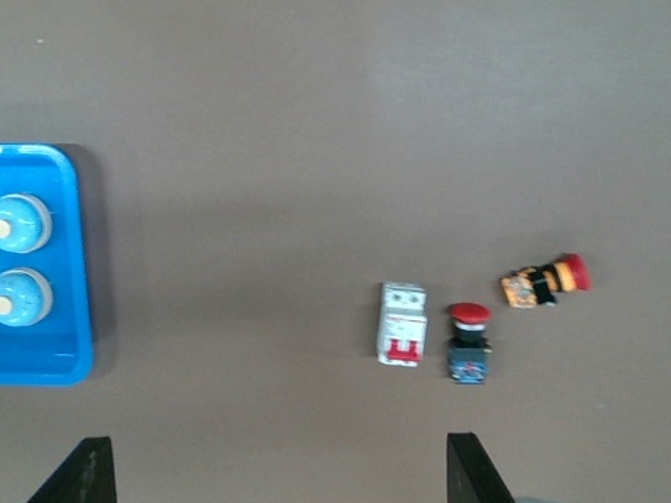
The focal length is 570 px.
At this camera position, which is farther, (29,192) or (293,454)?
(293,454)

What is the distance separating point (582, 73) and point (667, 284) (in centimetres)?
22.9

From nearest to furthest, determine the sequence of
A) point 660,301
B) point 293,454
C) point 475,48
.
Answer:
point 475,48 < point 660,301 < point 293,454

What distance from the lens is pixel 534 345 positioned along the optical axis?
0.601 m

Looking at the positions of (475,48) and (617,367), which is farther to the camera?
(617,367)

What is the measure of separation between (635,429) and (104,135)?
2.110ft

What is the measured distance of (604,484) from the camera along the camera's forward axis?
24.77 inches

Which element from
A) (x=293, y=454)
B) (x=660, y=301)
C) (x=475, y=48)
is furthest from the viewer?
(x=293, y=454)

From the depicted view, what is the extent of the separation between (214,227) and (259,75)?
0.163m

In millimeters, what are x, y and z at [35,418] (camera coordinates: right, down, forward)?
(-355, 198, 658)

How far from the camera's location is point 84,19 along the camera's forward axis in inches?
21.96

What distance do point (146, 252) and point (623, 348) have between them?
0.513m

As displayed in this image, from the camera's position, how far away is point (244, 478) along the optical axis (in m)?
0.655

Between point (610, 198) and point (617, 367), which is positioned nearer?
point (610, 198)

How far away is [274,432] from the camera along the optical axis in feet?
2.101

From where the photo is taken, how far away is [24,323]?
0.600 m

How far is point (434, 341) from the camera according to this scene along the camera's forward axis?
1.991ft

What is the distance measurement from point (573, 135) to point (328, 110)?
9.50 inches

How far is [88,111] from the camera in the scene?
57.7 centimetres

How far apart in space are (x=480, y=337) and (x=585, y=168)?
0.196 metres

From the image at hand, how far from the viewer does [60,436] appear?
66.0cm

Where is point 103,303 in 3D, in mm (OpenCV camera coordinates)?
(-259, 58, 621)

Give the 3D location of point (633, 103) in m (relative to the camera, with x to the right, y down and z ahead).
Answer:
(0.286, -0.143, 0.545)
